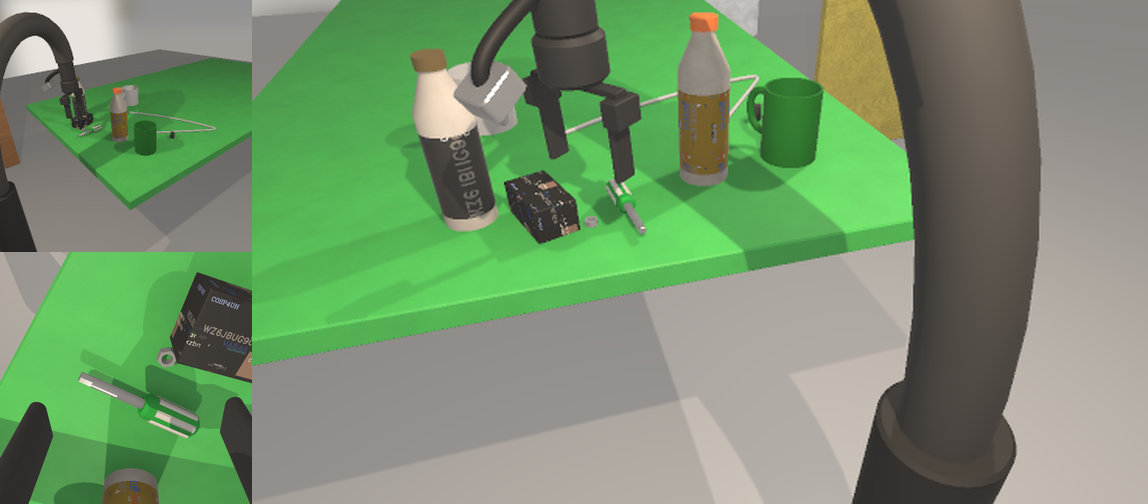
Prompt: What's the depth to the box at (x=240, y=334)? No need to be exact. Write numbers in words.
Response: fourteen centimetres

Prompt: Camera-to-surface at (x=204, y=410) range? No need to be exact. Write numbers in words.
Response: twenty-three centimetres

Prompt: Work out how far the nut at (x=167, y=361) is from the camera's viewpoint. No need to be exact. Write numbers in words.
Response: nineteen centimetres

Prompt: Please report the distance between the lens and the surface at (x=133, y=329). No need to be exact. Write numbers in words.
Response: eighteen centimetres

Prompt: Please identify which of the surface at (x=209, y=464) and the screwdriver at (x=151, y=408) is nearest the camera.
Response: the screwdriver at (x=151, y=408)

